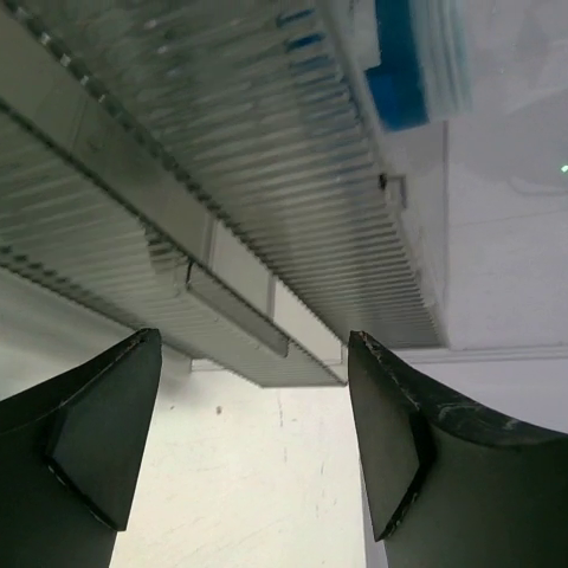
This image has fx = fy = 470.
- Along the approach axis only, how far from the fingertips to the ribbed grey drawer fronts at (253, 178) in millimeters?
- 11 mm
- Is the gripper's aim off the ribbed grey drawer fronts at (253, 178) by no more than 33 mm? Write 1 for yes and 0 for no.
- 0
